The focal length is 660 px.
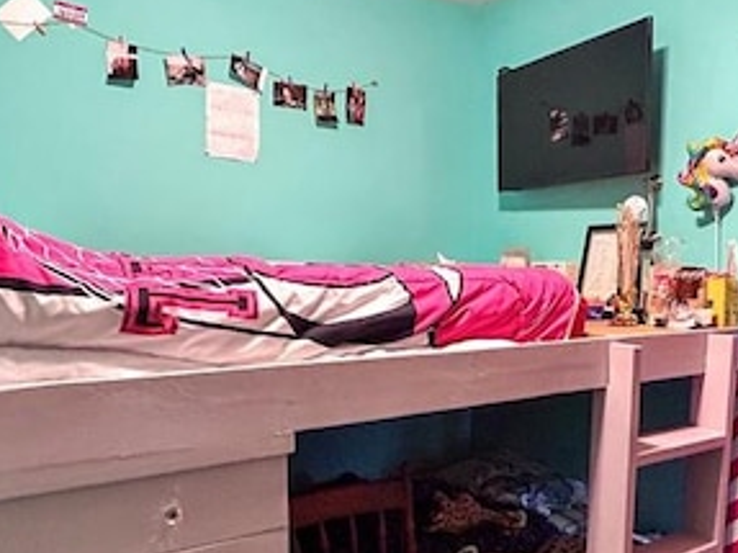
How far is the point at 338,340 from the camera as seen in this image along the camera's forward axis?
57.2 inches

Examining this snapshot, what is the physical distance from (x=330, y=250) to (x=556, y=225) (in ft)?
3.29

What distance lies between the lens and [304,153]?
115 inches

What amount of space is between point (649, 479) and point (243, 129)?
82.3 inches

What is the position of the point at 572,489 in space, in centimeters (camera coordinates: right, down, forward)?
(80, 84, 241)

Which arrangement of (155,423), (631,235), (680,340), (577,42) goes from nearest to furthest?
(155,423)
(680,340)
(631,235)
(577,42)

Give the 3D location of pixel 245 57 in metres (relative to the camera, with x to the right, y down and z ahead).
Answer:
(-0.45, -0.81, 2.77)

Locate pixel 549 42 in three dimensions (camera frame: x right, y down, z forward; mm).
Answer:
(790, -969, 2940)

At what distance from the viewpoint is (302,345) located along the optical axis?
1.41 m

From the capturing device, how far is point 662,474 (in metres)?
2.31

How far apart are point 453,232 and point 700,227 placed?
1289 mm

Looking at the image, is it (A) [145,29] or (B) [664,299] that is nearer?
(B) [664,299]

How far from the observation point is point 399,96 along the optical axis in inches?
124

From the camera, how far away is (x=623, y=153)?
245 centimetres

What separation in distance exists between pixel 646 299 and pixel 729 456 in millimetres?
603

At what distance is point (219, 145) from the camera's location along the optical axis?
273 centimetres

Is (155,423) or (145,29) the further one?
(145,29)

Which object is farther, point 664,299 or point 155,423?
point 664,299

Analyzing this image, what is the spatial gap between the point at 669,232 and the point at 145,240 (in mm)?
1943

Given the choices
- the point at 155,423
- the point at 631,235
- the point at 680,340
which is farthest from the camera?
the point at 631,235

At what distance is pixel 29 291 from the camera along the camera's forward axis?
3.73ft

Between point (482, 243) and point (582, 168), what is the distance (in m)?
0.76

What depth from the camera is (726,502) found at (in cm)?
195
